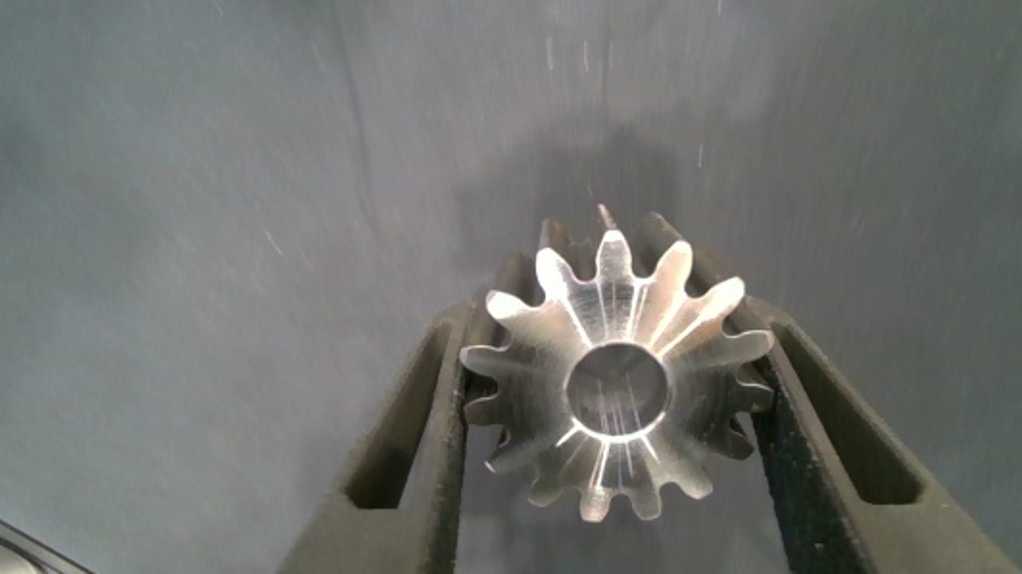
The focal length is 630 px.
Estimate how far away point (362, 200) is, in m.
0.17
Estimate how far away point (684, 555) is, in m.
0.19
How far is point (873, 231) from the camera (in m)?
0.17
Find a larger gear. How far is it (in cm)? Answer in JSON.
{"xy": [621, 396], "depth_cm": 10.0}
